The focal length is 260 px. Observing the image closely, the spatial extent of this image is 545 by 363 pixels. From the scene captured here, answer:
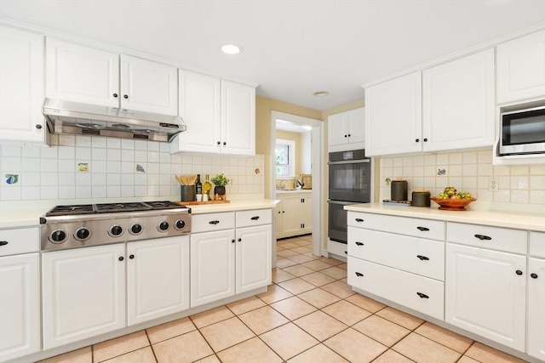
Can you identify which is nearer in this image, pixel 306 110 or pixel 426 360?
pixel 426 360

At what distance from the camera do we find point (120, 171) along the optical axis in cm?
235

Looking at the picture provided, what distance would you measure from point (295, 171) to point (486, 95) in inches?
163

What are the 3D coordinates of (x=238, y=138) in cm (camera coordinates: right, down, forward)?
(-36, -47, 276)

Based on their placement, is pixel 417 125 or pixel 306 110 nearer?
pixel 417 125

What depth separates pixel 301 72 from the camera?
2.56 metres

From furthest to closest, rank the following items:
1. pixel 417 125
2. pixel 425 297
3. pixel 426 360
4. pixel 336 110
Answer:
pixel 336 110, pixel 417 125, pixel 425 297, pixel 426 360

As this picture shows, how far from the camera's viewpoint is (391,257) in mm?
2307

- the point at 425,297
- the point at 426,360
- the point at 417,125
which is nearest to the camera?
the point at 426,360

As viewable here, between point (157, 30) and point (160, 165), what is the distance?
1206 mm

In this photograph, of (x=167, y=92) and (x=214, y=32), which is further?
(x=167, y=92)

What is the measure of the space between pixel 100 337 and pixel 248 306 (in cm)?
114

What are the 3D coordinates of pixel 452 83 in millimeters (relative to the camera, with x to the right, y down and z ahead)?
(1545, -840, 2211)

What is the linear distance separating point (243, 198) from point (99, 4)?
2.16 m

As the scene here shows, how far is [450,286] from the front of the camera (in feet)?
6.37

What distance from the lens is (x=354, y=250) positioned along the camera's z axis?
2.61 m

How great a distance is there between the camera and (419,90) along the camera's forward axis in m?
2.42

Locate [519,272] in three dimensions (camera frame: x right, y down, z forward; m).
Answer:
(1.56, 0.58, 1.63)

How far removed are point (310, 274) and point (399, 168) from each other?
5.40 feet

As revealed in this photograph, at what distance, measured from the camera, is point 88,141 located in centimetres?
222

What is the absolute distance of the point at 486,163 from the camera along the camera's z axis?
7.54 ft

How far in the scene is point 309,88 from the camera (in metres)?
3.00

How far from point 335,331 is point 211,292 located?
42.5 inches
